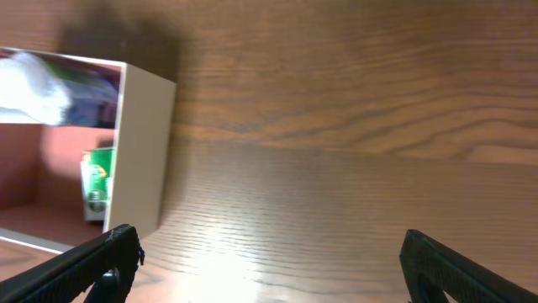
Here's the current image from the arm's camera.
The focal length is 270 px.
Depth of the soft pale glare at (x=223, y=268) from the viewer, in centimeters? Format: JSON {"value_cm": 33.1}
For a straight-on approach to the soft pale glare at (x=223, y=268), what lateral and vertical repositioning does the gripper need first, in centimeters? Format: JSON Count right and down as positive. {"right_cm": -5.4, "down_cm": 19.8}
